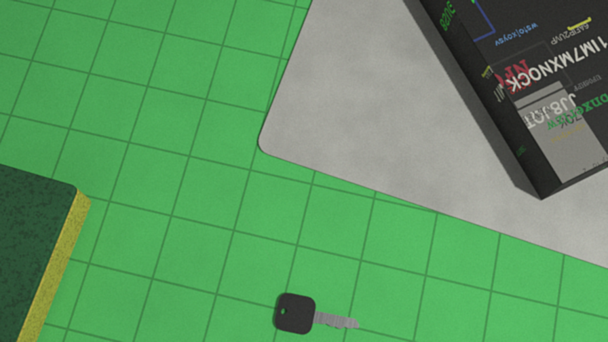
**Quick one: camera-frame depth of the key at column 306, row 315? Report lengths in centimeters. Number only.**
45.5

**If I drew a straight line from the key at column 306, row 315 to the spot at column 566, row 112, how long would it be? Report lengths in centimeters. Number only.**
21.6

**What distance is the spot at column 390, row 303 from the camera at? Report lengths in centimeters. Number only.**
46.1

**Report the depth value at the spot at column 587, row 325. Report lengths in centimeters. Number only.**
45.8

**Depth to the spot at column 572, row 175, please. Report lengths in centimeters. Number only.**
44.3

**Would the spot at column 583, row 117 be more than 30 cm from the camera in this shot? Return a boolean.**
True

